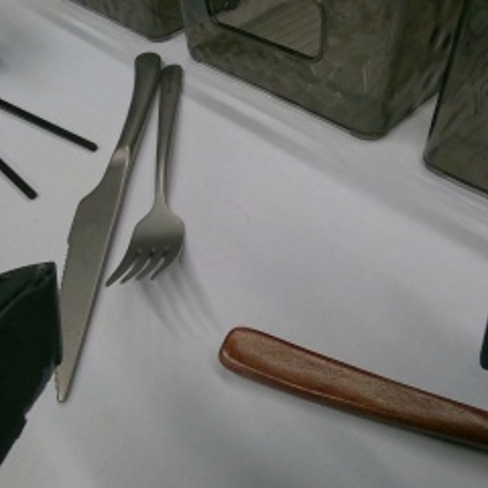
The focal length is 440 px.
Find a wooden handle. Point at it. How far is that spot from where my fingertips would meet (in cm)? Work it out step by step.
Where the fingertips would meet: pixel (259, 269), depth ≈ 11.2 cm
Wooden handle: pixel (362, 391), depth ≈ 13.5 cm
Forward = object depth - fingertip depth = 13.5 - 11.2 = 2.3 cm
Right of the fingertips ≈ 3.3 cm
Down from the fingertips ≈ 3.8 cm
Distance = √(forward² + right² + down²) = √(2.3² + 3.3² + 3.8²) = 5.5 cm
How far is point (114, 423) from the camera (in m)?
0.14
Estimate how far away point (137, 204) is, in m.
0.21
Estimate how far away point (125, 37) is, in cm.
32.5
